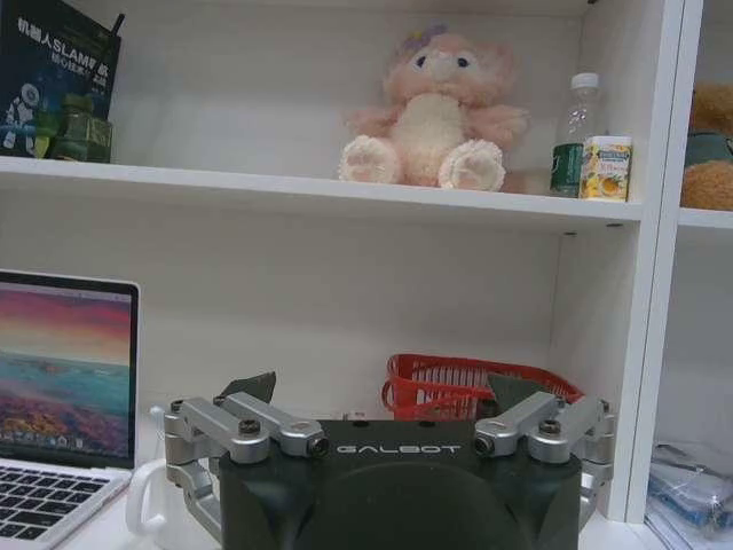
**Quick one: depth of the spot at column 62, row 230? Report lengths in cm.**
78 cm

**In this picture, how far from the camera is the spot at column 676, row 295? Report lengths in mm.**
697 mm

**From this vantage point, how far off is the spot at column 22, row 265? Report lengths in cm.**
78 cm

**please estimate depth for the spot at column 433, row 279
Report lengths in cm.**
73 cm

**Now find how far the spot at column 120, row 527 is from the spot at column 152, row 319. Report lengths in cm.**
43 cm

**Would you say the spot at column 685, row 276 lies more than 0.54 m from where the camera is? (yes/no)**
yes

